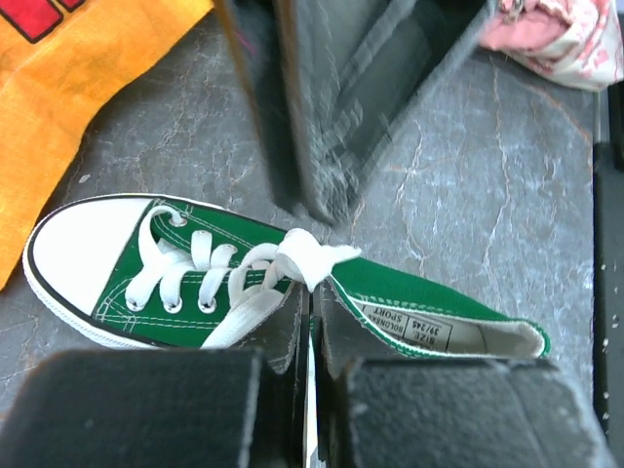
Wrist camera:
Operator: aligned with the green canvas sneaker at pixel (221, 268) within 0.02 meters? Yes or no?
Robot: No
